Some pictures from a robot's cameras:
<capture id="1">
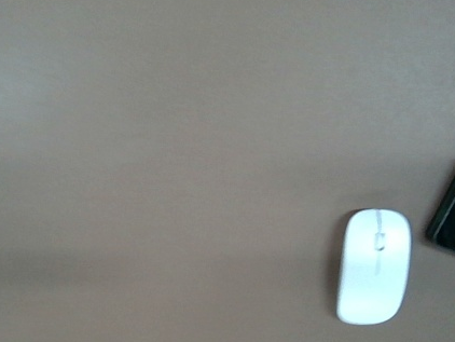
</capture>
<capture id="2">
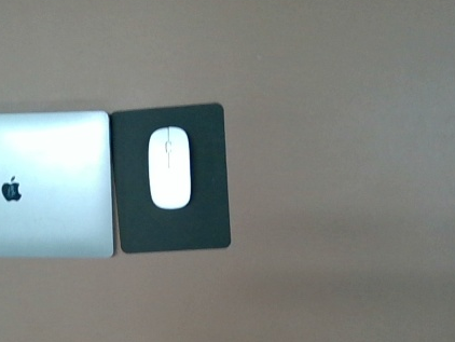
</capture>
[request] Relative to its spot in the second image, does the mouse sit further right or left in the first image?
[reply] right
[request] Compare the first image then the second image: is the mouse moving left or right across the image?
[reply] left
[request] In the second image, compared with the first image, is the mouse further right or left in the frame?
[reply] left
